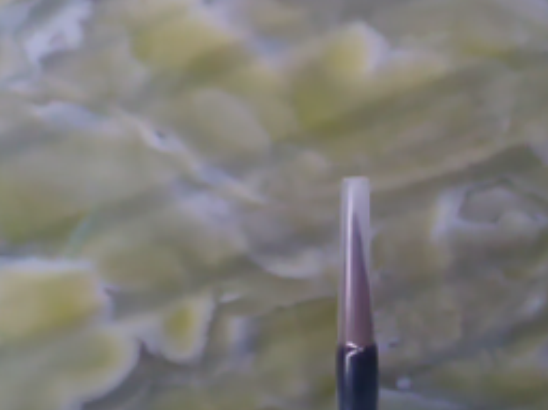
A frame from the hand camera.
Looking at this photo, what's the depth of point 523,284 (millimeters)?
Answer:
~385 millimeters.
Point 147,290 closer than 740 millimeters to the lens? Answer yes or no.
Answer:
Yes.
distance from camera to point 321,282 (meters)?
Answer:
~0.383 meters.
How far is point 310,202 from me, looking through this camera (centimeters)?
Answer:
~36.3 centimeters.
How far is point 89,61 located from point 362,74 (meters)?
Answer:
~0.091 meters.
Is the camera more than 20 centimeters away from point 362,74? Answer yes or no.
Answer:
Yes.
